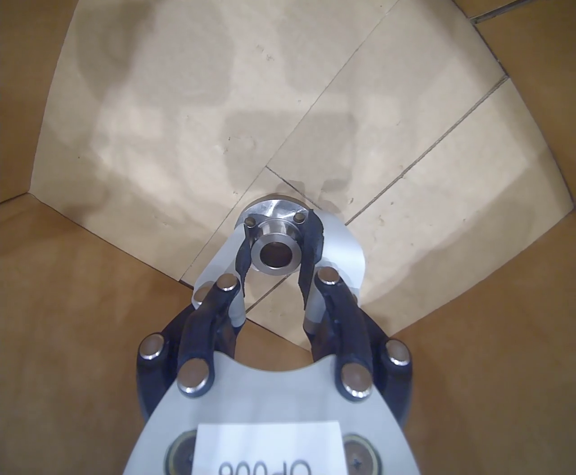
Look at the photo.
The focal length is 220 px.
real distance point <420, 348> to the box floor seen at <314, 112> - 0.184m
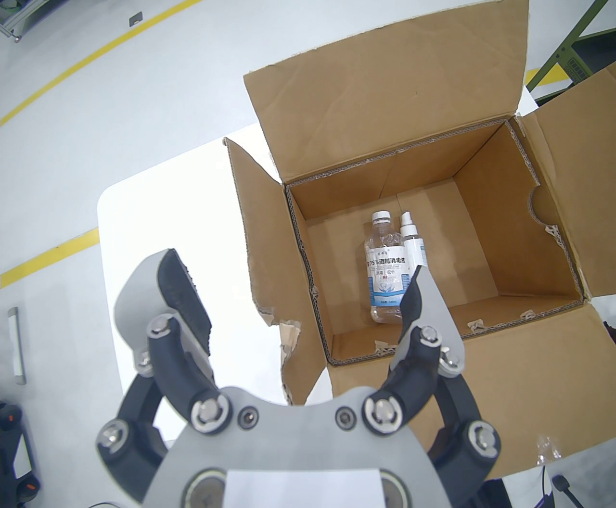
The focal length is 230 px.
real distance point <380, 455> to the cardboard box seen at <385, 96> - 0.305m
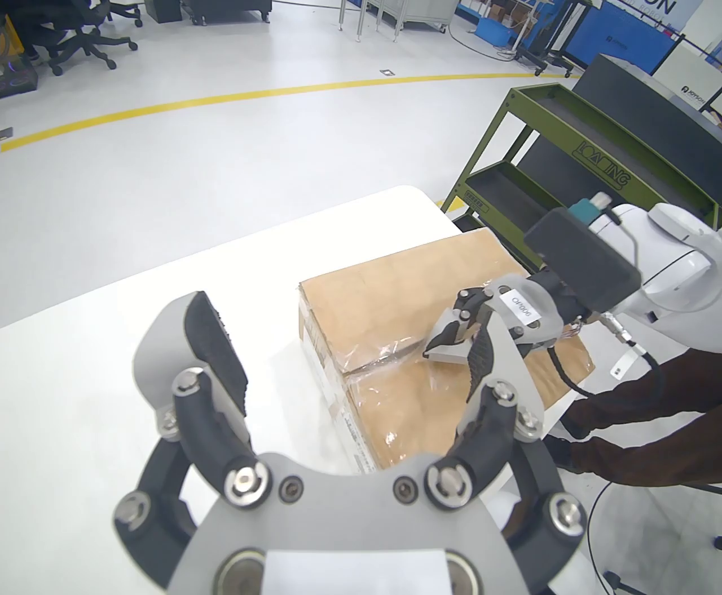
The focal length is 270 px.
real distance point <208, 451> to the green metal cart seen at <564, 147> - 1.007m
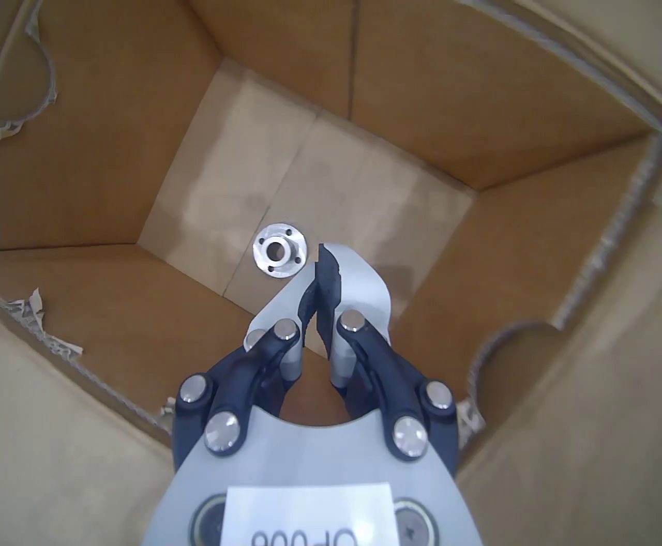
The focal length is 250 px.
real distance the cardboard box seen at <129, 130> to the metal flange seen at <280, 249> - 0.166m
